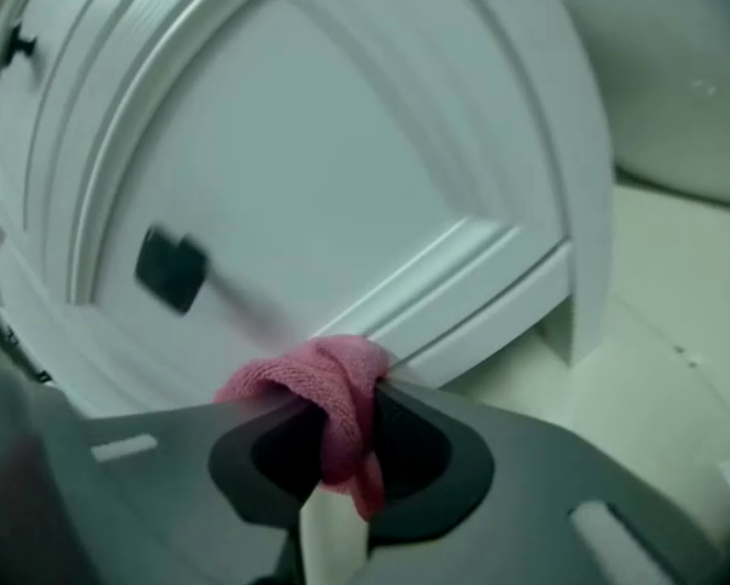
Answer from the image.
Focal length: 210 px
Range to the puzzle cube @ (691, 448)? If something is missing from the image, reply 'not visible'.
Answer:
not visible
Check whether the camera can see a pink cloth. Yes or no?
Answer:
yes
